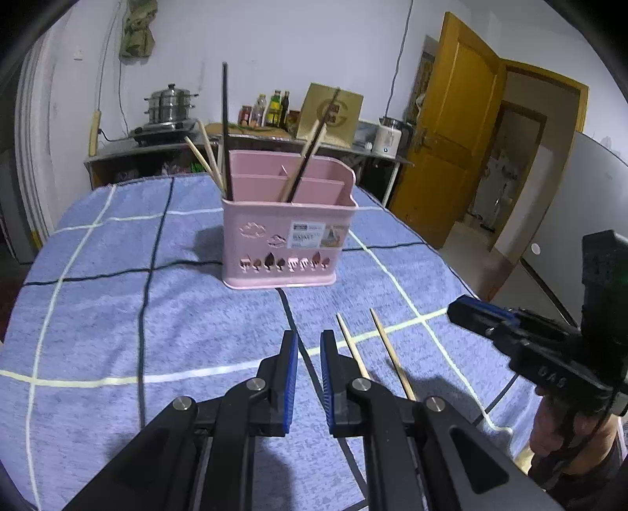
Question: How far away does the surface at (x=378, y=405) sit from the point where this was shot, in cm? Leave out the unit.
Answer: 6.7

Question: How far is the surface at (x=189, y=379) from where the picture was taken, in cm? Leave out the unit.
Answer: 18.1

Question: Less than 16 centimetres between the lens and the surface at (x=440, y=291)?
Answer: no

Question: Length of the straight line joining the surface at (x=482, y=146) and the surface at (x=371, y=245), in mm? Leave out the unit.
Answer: 1911

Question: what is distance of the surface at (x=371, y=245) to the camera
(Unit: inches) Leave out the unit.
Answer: 16.2

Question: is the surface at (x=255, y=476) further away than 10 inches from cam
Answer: no

